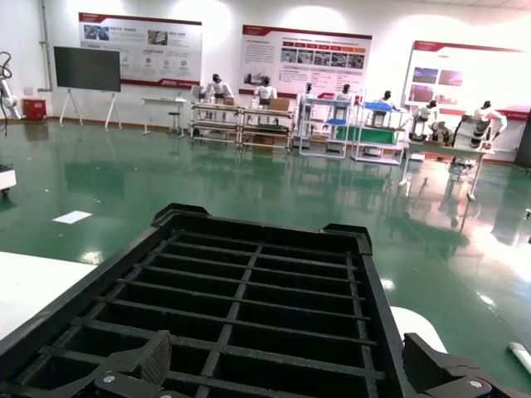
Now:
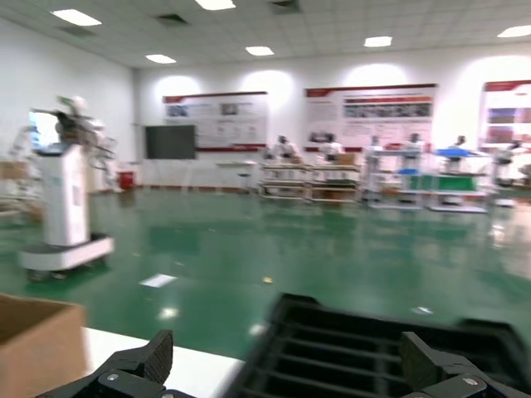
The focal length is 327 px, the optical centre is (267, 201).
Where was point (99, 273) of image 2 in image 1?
[3, 208]
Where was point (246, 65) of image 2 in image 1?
out of view
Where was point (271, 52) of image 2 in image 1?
out of view
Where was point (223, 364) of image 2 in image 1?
hidden
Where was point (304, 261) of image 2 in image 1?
[230, 202]
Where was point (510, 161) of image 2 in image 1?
[426, 119]
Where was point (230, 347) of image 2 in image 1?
hidden
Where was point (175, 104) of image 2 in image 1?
[94, 24]
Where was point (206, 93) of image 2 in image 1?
[131, 15]
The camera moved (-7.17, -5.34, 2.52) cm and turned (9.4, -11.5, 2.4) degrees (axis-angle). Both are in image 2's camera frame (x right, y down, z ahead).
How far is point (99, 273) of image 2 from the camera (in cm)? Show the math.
Same point in image 1: (3, 208)
Lens distortion: small
Corrected for the turn = (3, 208) rotated by (-9.4, 11.5, -2.4) degrees = (95, 267)
Shift in y = 267 - 273 = -6 px, too small to triangulate
Depth ≈ 311.4 cm
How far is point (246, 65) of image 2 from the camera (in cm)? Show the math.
Same point in image 1: out of view, so can't triangulate
Depth ≈ 799.4 cm
